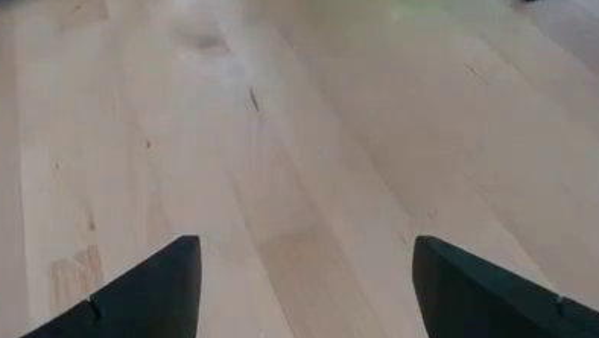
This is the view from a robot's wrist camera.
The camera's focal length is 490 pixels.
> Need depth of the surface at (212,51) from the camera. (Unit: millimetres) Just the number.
432
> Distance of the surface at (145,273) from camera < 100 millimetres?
yes
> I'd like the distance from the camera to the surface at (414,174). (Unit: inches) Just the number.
13
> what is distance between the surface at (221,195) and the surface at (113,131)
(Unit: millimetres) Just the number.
114
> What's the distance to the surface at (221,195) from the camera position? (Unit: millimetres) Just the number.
330
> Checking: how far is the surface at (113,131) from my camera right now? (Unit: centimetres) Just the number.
38
